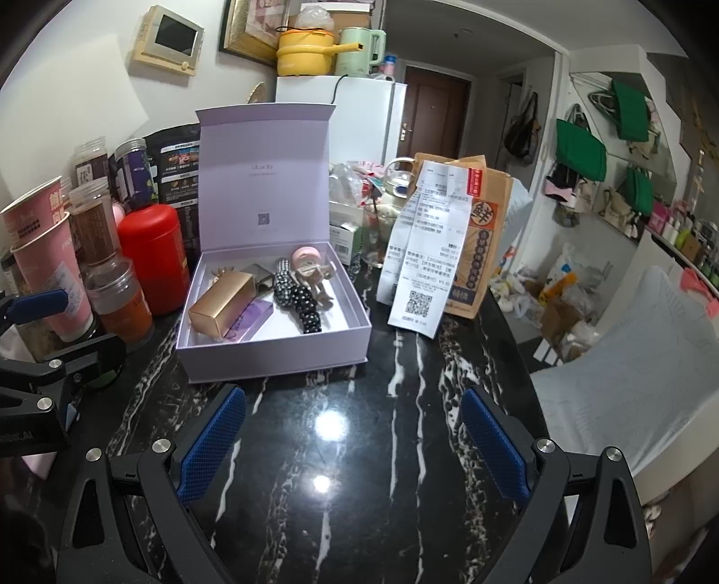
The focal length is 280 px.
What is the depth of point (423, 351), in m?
0.370
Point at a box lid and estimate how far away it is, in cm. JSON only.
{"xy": [263, 155], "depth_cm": 39.2}
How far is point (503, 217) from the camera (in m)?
0.329
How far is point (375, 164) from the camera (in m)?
0.948
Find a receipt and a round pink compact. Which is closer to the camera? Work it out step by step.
Receipt: pixel (435, 242), depth: about 37.2 cm
Round pink compact: pixel (305, 256), depth: about 44.8 cm
Compare the depths: 37.2 < 44.8
Answer: receipt
